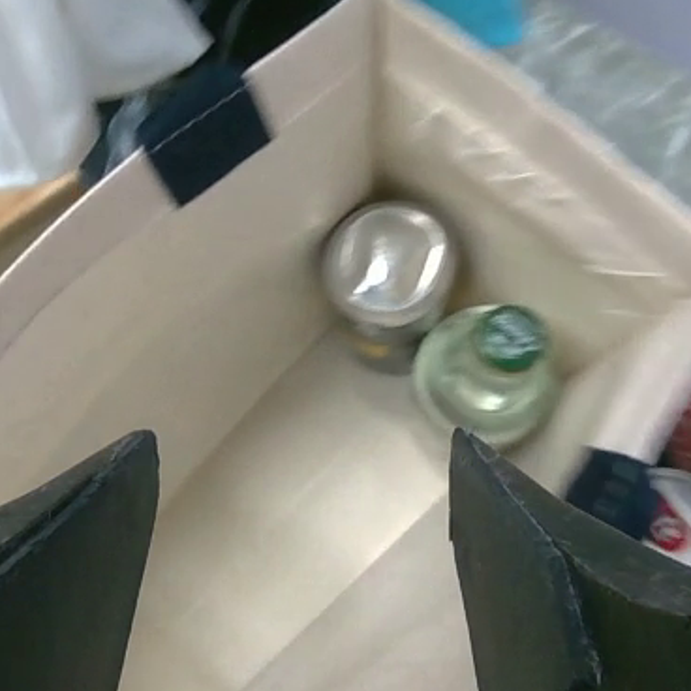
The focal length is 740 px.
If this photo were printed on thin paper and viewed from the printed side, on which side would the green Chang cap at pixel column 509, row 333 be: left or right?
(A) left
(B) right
(B) right
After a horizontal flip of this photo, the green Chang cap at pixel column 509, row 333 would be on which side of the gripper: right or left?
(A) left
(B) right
(A) left
